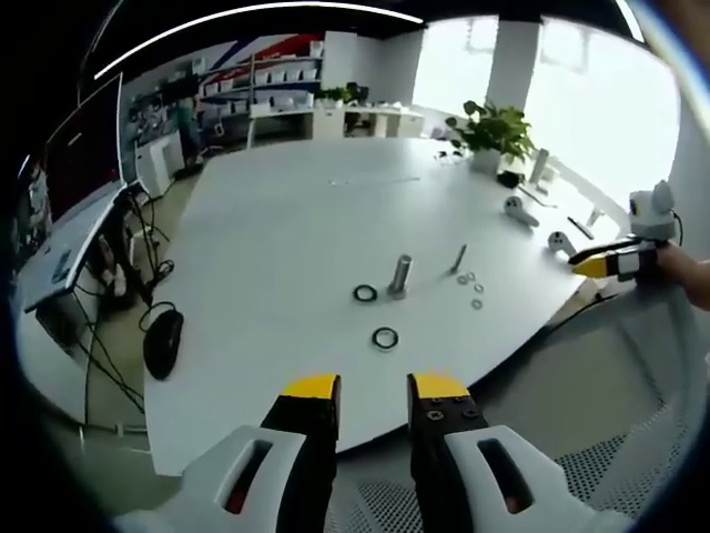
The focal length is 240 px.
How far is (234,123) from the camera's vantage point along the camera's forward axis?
3348mm

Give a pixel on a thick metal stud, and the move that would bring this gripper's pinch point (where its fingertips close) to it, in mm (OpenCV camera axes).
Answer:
(399, 273), offset (41, -48, 192)

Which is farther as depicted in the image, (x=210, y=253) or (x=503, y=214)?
(x=503, y=214)

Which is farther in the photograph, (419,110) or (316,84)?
(316,84)

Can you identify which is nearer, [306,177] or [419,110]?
[306,177]

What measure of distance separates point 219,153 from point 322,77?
260.8 centimetres

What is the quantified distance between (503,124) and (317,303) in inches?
38.68

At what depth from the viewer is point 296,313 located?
1.010 ft

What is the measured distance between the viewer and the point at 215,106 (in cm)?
309.9

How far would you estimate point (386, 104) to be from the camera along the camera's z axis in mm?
2971

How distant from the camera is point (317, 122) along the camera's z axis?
7.897ft

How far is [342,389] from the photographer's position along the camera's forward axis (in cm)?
24.1

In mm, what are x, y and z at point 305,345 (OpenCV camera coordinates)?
(-81, 92, 275)

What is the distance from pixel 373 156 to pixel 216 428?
0.938 m

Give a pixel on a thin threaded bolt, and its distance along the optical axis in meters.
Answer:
(459, 259), 0.373 meters

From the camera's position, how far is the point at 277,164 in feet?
2.376

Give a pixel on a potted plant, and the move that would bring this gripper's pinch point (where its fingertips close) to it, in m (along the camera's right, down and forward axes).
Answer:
(494, 128), offset (0.515, -0.647, 0.623)

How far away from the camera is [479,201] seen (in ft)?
2.129

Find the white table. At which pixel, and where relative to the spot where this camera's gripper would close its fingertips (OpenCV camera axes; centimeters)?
(277, 233), offset (-18.0, -12.5, 30.7)

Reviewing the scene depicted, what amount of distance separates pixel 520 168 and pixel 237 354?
1378 millimetres

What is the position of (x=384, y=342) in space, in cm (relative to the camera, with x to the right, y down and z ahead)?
(1.7, 9.0, 29.0)

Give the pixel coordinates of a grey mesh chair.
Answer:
[620, 466]
